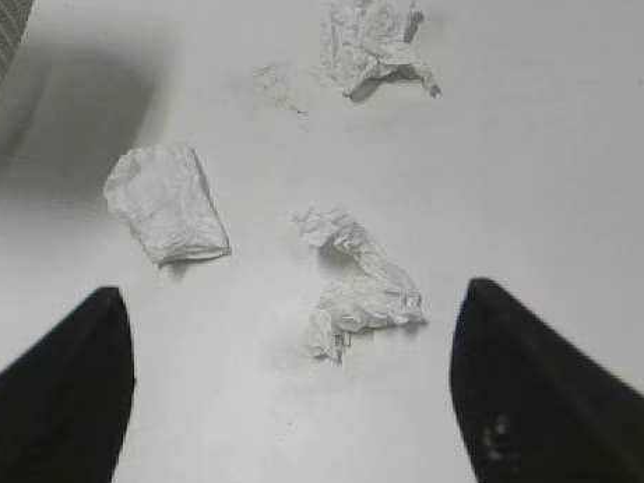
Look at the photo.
distance from camera to the paper located at (155, 187)? Answer in cm. Return JSON.
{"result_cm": 39.6}

Where does the paper located at (155, 187) sit laterally compared with the fingertips? Answer in cm. Return JSON. Count left as positive.
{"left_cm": 7.5}

